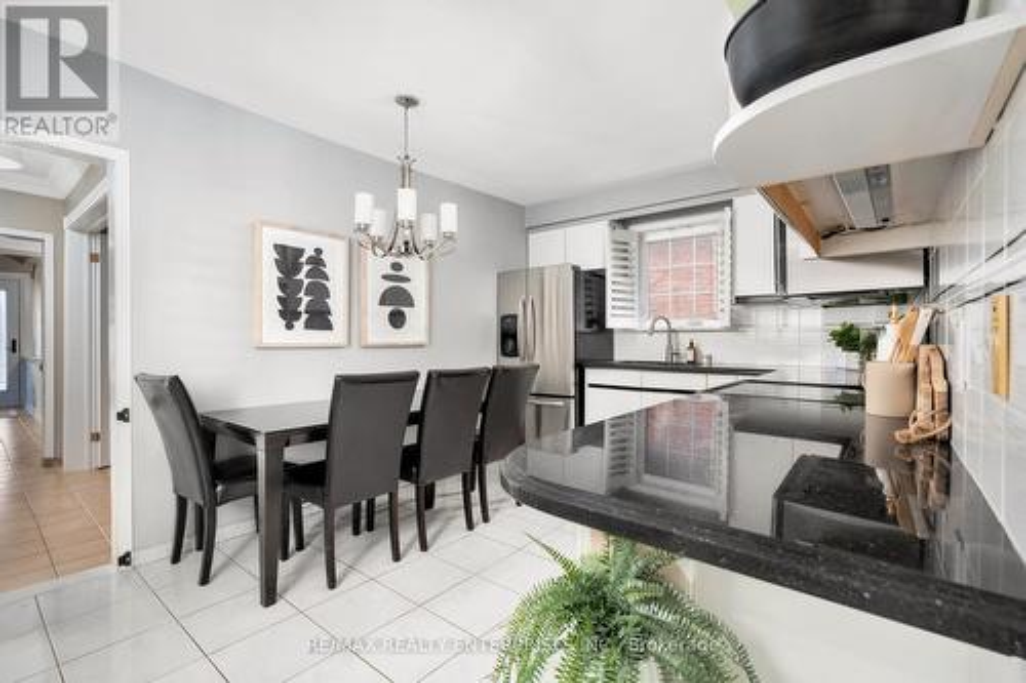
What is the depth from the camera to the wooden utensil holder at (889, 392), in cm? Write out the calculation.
Edges: (889, 360), (889, 418)
True size across the view ~ 15.3 cm
Size in the image = 418 - 360 = 58 px
Focal length ~ 470 px
Distance = focal length * true size / size in the image = 470 * 15.3 / 58 = 124.0 cm
